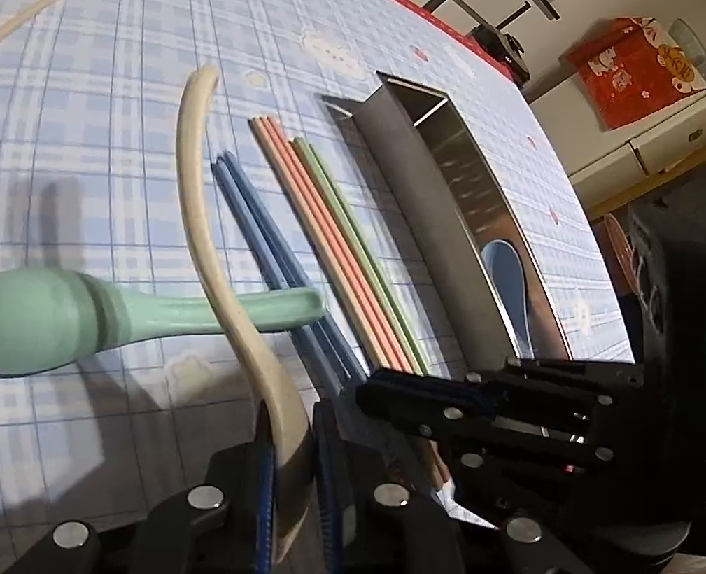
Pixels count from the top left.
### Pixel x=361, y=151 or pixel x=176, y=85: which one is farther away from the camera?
pixel x=361, y=151

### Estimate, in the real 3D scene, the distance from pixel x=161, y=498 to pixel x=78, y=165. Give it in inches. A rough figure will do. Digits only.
5

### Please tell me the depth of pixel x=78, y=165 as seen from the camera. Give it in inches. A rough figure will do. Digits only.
6

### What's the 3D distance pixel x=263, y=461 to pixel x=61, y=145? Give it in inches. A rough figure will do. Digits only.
6

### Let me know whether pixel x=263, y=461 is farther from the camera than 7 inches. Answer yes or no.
no

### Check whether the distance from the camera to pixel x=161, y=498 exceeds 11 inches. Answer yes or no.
no

